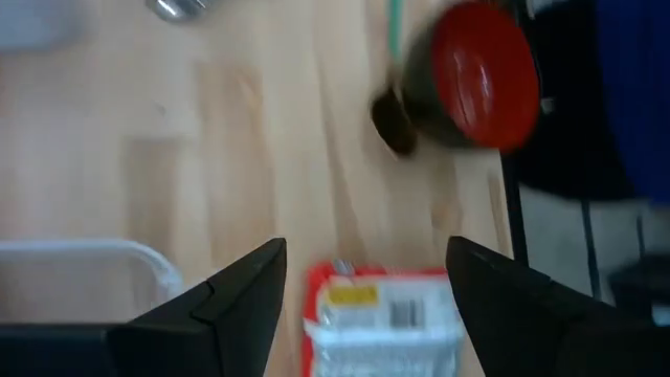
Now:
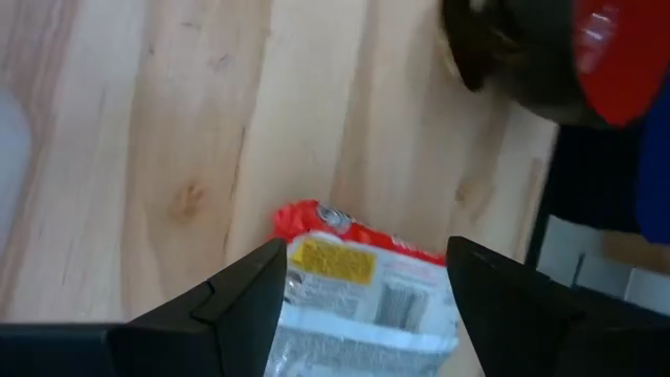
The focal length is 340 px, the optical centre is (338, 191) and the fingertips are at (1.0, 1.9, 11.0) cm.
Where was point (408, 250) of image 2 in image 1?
[400, 273]
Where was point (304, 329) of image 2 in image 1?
[344, 344]
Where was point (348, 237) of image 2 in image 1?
[355, 275]
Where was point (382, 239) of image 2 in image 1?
[378, 271]
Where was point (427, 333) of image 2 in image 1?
[433, 328]
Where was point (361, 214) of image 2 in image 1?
[361, 256]
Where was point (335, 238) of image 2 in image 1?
[346, 278]
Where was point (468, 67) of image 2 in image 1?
[400, 141]
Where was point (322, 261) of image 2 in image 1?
[342, 296]
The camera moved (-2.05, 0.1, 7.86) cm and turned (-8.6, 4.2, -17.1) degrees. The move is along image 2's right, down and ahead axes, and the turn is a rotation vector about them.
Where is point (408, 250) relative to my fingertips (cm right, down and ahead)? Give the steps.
Match in image 1: (400, 273)
Lens distortion: small
Without the rotation = (400, 273) rotated by (8.6, -4.2, 17.1) degrees = (355, 231)
Disparity in x = 355 - 408 = -53 px
Pixels from centre = 355 - 338 = 17 px
Depth = (focal length * move right - pixels from centre * move ahead) / disparity = (340 * (-2.05) - 17 * 7.86) / (-53) = (-697 - 133.62) / (-53) = -830.62 / (-53) = 15.7 cm
Right of the camera = (x - centre x) * depth / focal length = (408 - 338) * 15.7 / 340 = 3.2 cm
Down from the camera = (y - centre y) * depth / focal length = (250 - 191) * 15.7 / 340 = 2.7 cm
Offset = (right, down, depth) - fingertips = (3.2, 2.7, 15.7) - (1.0, 1.9, 11.0) = (2.2, 0.8, 4.7) cm
Between the fingers? no
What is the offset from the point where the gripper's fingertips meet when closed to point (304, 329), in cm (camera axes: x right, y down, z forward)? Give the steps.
Match in image 1: (344, 344)
Lens distortion: small
Without the rotation = (344, 344) rotated by (8.6, -4.2, 17.1) degrees = (284, 279)
Disparity in y = 279 - 329 = -50 px
Pixels from centre = 279 - 191 = 88 px
Depth = (focal length * move down - pixels from centre * move ahead) / disparity = (340 * 0.1 - 88 * 7.86) / (-50) = (34 - 691.68) / (-50) = -657.68 / (-50) = 13.2 cm
Right of the camera = (x - centre x) * depth / focal length = (304 - 338) * 13.2 / 340 = -1.3 cm
Down from the camera = (y - centre y) * depth / focal length = (329 - 191) * 13.2 / 340 = 5.4 cm
Offset = (right, down, depth) - fingertips = (-1.3, 5.4, 13.2) - (1.0, 1.9, 11.0) = (-2.3, 3.5, 2.2) cm
Between the fingers? no
